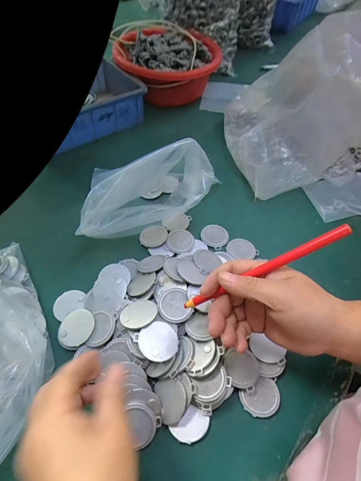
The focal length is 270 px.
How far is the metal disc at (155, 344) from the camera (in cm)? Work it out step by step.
Edges: (137, 341), (178, 341)
Physical size ≈ 4.2 cm
Size in the image = 178 − 137 = 41 px
Depth = focal length × physical size / size in the image = 270 × 4.2 / 41 = 27.7 cm
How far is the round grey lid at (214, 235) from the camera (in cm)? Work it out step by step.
Edges: (200, 237), (229, 237)
Physical size ≈ 4.3 cm
Size in the image = 229 − 200 = 29 px
Depth = focal length × physical size / size in the image = 270 × 4.3 / 29 = 40.0 cm
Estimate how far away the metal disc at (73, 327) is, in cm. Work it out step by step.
Edges: (75, 310), (75, 349)
Physical size ≈ 4.4 cm
Size in the image = 349 − 310 = 39 px
Depth = focal length × physical size / size in the image = 270 × 4.4 / 39 = 30.5 cm
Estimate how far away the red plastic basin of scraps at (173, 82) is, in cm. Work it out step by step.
Edges: (112, 59), (222, 59)
Physical size ≈ 24.1 cm
Size in the image = 222 − 112 = 110 px
Depth = focal length × physical size / size in the image = 270 × 24.1 / 110 = 59.2 cm
